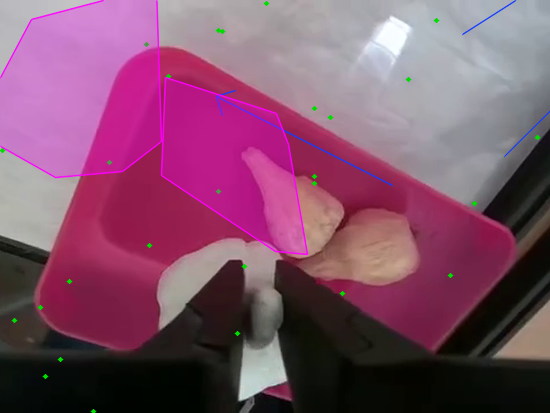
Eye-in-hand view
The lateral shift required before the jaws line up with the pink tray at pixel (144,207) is 5.6 centimetres left.
